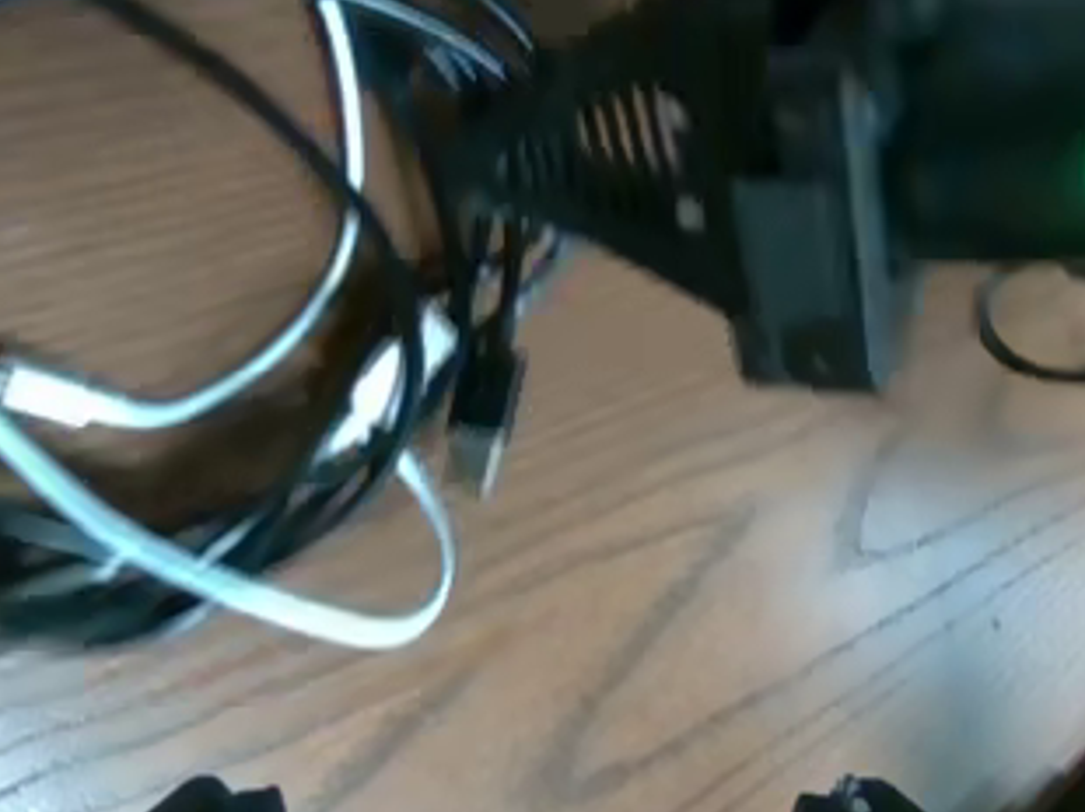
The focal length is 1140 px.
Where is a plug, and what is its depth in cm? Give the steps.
Location: (481, 418)
Edges: (465, 485), (498, 345)
Size in pixels = √((498 - 465)² + (485 - 345)²) = 144 px
Actual size ≈ 3.6 cm
Depth = focal length × actual size / size in pixels = 1140 × 3.6 / 144 = 28.5 cm
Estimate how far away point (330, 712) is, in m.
0.265
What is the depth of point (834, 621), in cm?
38.8
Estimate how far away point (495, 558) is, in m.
0.293
